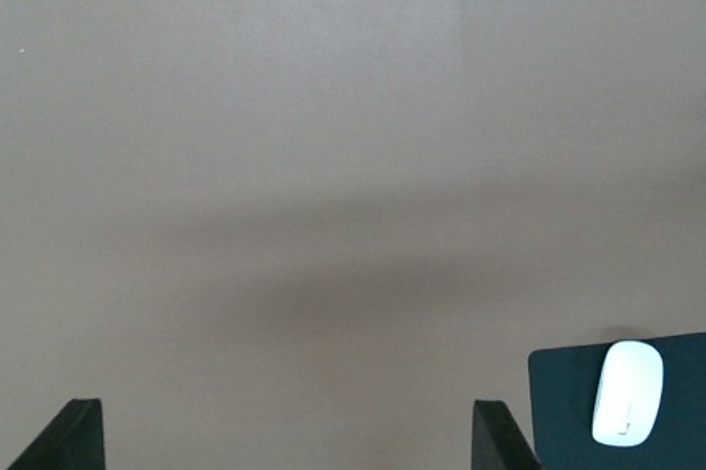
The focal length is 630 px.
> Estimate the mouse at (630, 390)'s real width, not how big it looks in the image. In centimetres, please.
6.1 cm
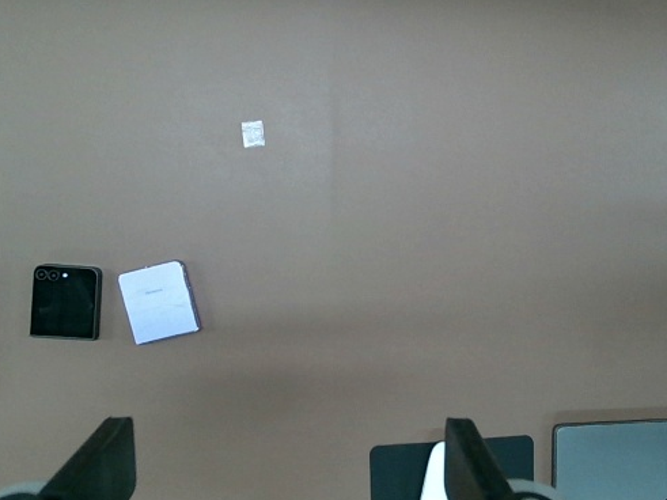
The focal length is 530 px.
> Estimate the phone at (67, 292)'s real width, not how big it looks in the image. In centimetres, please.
7.6 cm
